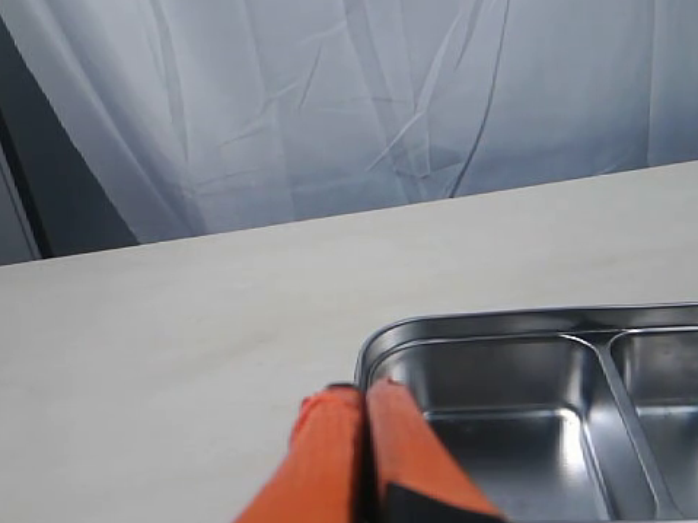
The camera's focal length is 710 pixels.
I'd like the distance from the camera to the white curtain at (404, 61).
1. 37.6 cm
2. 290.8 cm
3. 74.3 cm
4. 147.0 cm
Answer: 3
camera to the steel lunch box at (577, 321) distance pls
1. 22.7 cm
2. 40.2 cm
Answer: 2
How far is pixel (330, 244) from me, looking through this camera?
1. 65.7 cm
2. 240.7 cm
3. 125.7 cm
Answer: 1
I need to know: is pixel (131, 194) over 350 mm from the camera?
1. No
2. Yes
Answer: 2
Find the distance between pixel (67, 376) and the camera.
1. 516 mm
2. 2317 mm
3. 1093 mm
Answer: 1
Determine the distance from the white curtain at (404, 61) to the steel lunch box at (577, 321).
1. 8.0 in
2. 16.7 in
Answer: 2
